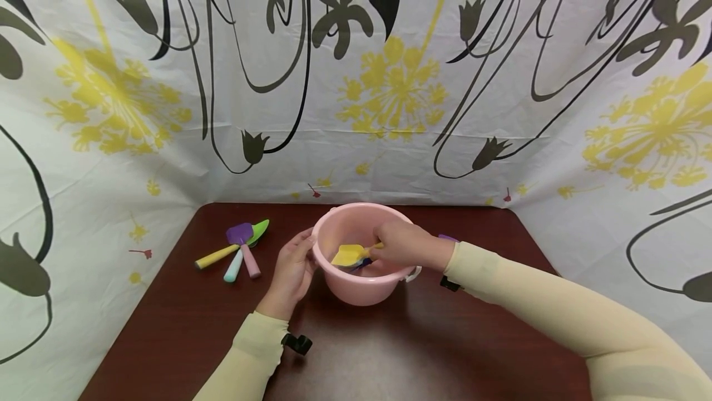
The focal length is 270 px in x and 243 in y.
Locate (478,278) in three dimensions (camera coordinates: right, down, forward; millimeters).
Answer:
(179, 121, 370)

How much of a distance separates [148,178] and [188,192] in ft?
0.447

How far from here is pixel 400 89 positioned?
0.571 meters

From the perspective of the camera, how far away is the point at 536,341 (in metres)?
0.554

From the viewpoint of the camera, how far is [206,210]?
81.5 centimetres

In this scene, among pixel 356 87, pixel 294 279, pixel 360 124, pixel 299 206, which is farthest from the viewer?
pixel 299 206

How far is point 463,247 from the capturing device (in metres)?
0.395

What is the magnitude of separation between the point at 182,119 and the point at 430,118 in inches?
22.13

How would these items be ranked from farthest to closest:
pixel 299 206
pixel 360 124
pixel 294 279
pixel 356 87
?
pixel 299 206 → pixel 360 124 → pixel 356 87 → pixel 294 279

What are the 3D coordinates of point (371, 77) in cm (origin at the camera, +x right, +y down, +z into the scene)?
(4.3, -27.8, 54.7)

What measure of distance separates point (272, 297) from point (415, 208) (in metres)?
0.589

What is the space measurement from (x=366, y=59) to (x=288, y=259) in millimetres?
450

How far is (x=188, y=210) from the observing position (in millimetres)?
754

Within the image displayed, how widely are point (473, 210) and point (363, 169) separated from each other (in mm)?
435

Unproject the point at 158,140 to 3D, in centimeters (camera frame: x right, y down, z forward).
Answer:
(-41.9, -14.5, 58.1)

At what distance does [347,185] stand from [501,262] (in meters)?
0.484

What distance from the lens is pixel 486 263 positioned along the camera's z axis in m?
0.373

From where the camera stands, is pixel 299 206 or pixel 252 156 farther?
pixel 299 206

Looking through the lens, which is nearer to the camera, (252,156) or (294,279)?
(294,279)

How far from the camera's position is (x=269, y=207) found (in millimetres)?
847

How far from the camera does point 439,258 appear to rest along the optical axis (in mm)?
392

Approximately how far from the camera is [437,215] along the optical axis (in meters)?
0.914
